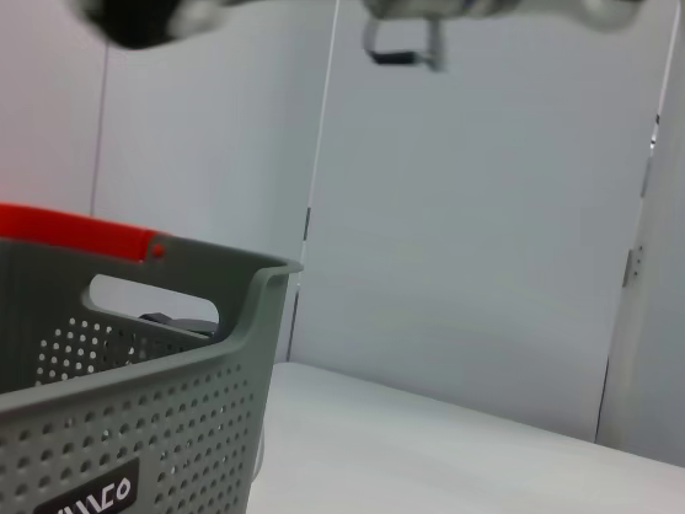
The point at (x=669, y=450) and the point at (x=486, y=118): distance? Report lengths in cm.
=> About 43.5 cm.
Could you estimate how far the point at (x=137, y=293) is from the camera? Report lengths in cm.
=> About 70.3 cm.
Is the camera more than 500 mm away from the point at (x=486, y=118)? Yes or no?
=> Yes.
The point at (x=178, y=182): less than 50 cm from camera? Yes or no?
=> No.
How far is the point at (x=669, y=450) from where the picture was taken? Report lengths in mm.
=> About 852 mm.
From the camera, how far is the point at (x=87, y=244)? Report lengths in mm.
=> About 525 mm.
